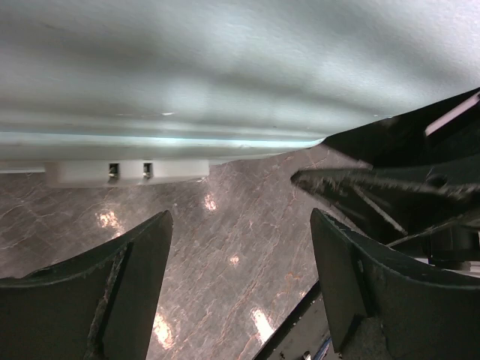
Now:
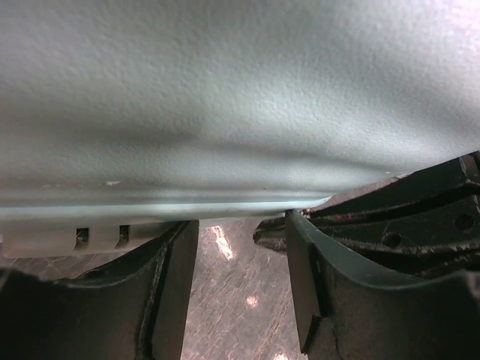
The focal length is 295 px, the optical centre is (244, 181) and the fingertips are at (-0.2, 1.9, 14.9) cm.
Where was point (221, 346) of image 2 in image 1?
[201, 301]
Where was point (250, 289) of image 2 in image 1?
[231, 251]
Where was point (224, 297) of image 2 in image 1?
[206, 257]
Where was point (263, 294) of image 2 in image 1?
[243, 256]
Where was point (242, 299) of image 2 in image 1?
[223, 260]
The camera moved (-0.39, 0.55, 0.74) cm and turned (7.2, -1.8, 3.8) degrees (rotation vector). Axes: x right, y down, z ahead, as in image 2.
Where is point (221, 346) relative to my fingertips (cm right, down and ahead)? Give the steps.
Match in image 1: (201, 301)
Lens distortion: small
Without the rotation = (201, 301) rotated by (-7.2, 1.8, -3.8) degrees = (218, 349)
Shift in x = 218 - 221 = -3 px, too small to triangulate
Estimated depth ~ 25.1 cm
Right of the camera ~ -2.0 cm
Down from the camera ~ 14.3 cm
Offset = (right, down, depth) - fingertips = (-2.0, 14.3, 25.1) - (-0.2, 1.9, 14.9) = (-1.8, 12.4, 10.2) cm
Between the fingers? no
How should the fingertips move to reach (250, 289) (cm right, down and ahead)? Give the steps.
Match in image 1: (231, 251)
Lens distortion: small
Without the rotation = (231, 251) rotated by (-7.2, 1.8, -3.8) degrees = (246, 292)
Shift in x = 246 - 250 = -4 px, too small to triangulate
Estimated depth ~ 28.6 cm
Right of the camera = (x - centre x) * depth / focal length = (250 - 244) * 28.6 / 295 = 0.6 cm
Down from the camera = (y - centre y) * depth / focal length = (289 - 181) * 28.6 / 295 = 10.5 cm
Offset = (right, down, depth) - fingertips = (0.6, 10.5, 28.6) - (-0.2, 1.9, 14.9) = (0.8, 8.6, 13.7) cm
Between the fingers? no
